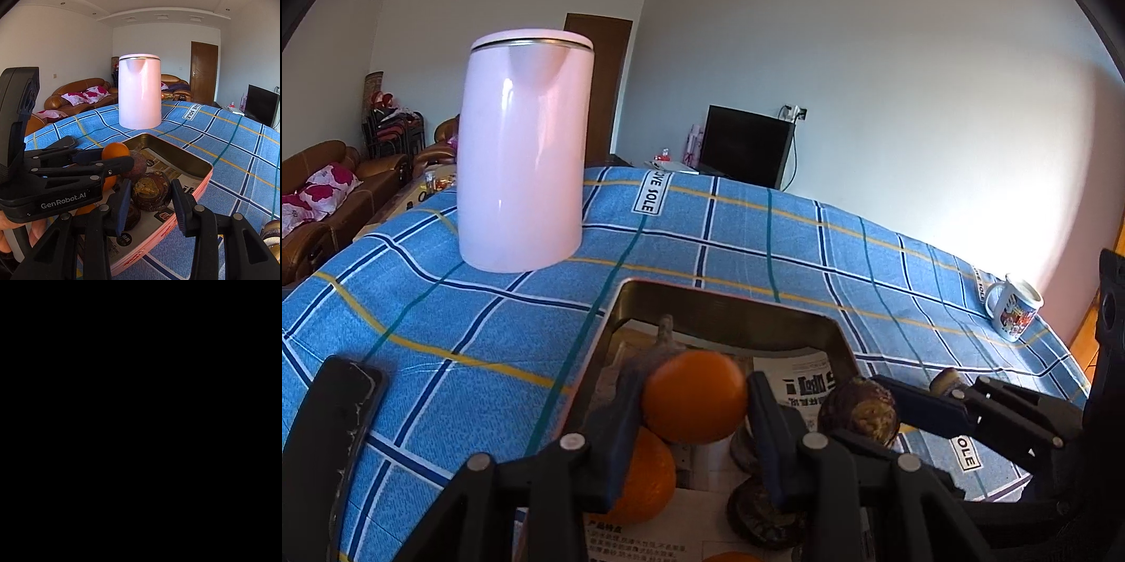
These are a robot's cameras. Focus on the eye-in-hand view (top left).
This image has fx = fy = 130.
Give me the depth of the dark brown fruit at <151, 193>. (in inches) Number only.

3.9

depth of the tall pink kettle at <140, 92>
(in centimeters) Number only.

34.0

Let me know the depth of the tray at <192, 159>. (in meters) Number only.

0.193

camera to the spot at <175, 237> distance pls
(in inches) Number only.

4.8

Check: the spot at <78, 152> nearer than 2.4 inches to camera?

no

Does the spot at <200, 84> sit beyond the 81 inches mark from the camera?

yes

